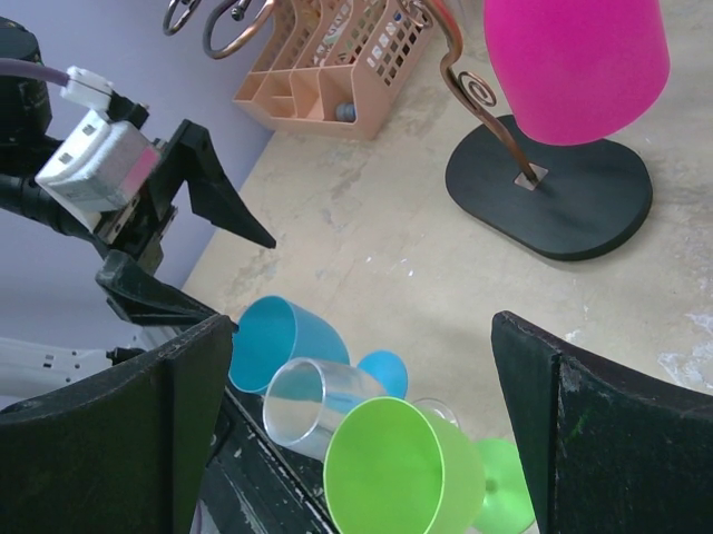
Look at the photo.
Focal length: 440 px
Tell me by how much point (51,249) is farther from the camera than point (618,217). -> Close to 0.354 m.
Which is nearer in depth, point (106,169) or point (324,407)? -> That would be point (106,169).
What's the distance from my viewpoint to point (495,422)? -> 0.381 m or so.
